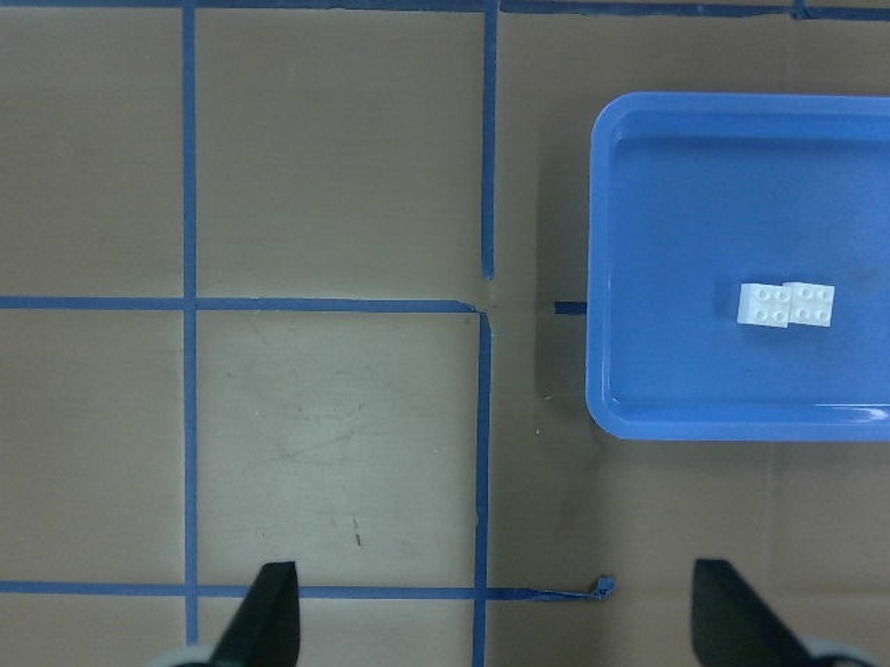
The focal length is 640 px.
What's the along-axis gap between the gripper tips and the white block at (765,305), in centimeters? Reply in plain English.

The approach depth from the fingertips to the white block at (765,305) is about 35.3 cm.

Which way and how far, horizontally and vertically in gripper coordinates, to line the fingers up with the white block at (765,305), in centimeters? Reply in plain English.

In gripper coordinates, pointing the fingers straight at the white block at (765,305) calls for a shift of 23.3 cm to the right and 4.2 cm up.

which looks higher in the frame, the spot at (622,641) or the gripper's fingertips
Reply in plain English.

The gripper's fingertips are higher in the frame.

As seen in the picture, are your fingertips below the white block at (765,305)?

Yes.

